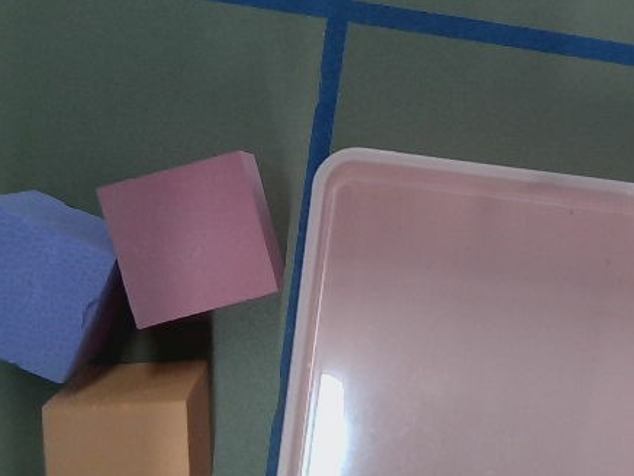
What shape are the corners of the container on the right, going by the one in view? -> Rounded
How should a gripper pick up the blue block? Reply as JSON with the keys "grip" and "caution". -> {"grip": "Close the jaws on two opposite sides, turned to line up with the block's faces", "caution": "Avoid bumping the neighbouring blocks"}
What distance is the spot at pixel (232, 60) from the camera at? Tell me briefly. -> Its depth is about 12.8 inches.
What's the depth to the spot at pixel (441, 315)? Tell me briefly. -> Roughly 13.3 inches from the viewpoint.
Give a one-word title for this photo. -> Blocks
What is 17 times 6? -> It's 102
